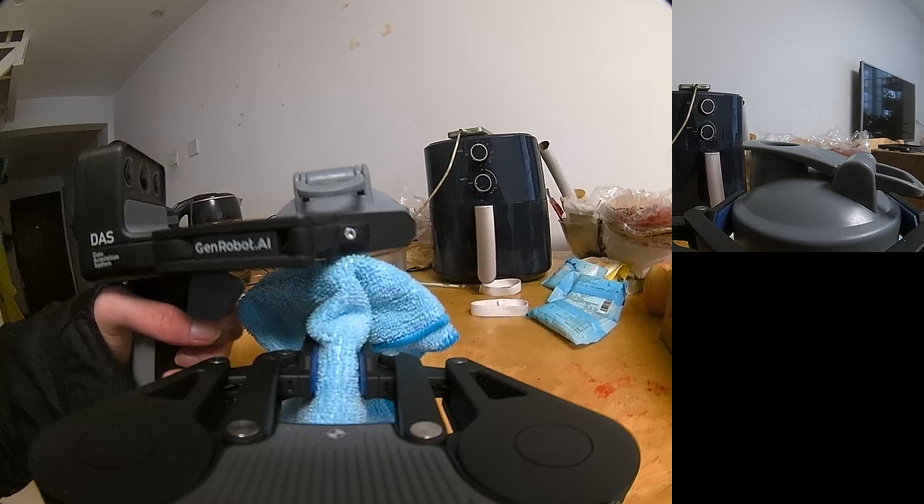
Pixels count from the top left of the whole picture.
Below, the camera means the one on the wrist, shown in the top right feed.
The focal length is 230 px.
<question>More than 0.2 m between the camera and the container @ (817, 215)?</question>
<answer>No</answer>
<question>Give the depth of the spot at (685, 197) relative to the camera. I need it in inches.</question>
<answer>18.5 in</answer>
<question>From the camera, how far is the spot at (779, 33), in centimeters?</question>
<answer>120.2 cm</answer>
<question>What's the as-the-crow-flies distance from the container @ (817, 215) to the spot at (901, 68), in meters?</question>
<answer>2.322 m</answer>
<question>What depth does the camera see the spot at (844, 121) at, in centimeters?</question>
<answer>156.7 cm</answer>
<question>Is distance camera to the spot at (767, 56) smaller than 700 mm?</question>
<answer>No</answer>
